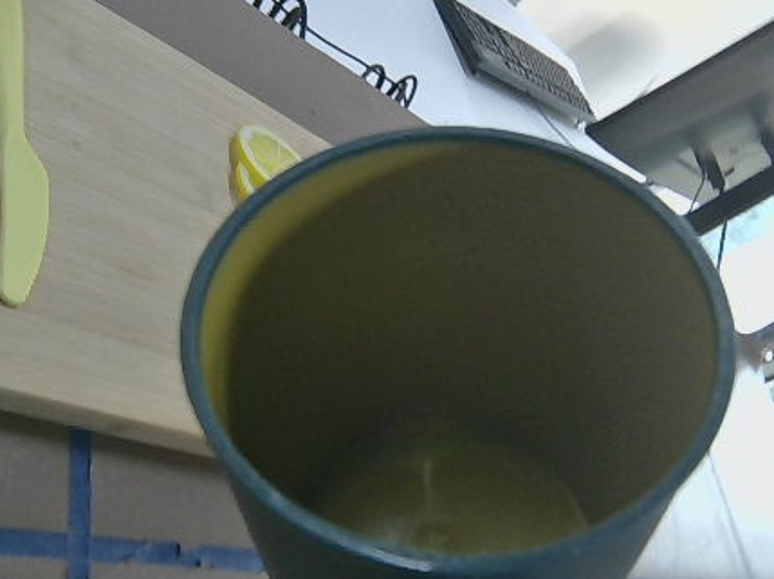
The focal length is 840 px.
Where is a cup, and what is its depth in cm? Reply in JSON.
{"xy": [468, 498], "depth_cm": 17.8}
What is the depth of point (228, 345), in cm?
13.8
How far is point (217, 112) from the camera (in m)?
0.498
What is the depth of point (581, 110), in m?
1.503
